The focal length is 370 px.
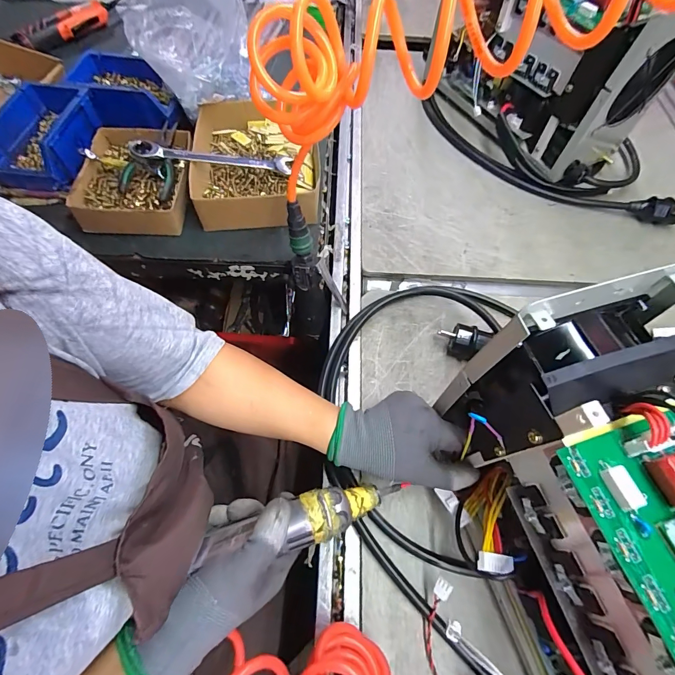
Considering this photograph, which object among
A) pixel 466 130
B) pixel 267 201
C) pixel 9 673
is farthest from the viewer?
pixel 466 130

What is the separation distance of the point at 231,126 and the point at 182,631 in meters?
0.654

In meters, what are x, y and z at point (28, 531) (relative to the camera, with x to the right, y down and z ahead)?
(-0.176, 0.111, 0.212)

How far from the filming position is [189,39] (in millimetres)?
578

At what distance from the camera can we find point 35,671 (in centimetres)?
18.5

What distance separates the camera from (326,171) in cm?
59.0

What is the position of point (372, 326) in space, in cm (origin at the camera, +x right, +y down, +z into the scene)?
(4.5, -1.4, 48.5)

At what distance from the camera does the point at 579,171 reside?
594mm

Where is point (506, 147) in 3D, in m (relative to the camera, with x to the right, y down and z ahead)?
(0.300, -0.338, 0.661)

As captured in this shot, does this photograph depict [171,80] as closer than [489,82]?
Yes

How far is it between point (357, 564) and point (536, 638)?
0.160 m

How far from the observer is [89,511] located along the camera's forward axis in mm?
240

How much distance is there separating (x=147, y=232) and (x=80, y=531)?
39.7 centimetres

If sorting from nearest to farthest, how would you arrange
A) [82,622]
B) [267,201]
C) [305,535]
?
1. [82,622]
2. [305,535]
3. [267,201]

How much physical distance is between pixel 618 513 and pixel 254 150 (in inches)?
23.59

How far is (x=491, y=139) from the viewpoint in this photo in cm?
67.5

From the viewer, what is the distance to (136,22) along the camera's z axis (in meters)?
0.513

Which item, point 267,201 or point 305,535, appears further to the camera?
point 267,201

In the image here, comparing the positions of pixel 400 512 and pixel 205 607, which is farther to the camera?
pixel 400 512

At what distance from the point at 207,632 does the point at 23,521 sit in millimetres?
147

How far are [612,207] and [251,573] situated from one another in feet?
2.321

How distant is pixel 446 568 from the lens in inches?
14.23

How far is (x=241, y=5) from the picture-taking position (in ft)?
1.745
